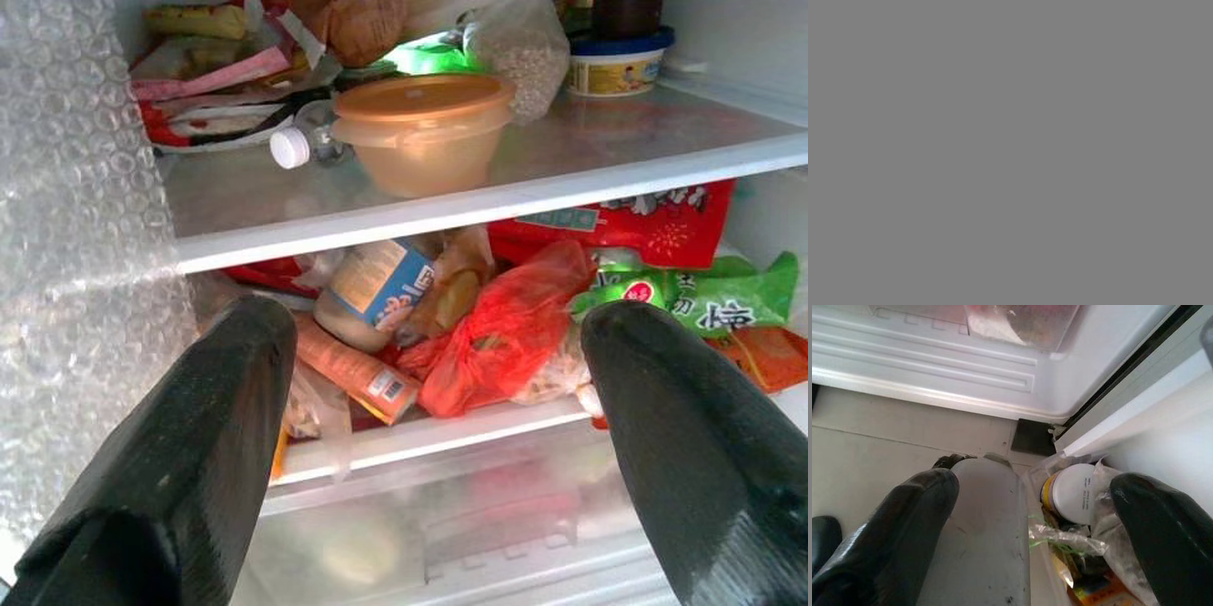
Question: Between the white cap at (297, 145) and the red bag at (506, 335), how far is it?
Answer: ~23.0 cm

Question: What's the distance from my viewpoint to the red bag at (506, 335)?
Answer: 44.7 cm, roughly.

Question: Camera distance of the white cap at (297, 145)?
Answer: Looks like 38.0 cm.

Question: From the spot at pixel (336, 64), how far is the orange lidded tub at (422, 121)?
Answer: ~23.1 cm

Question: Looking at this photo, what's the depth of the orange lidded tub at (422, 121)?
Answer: About 30.9 cm.

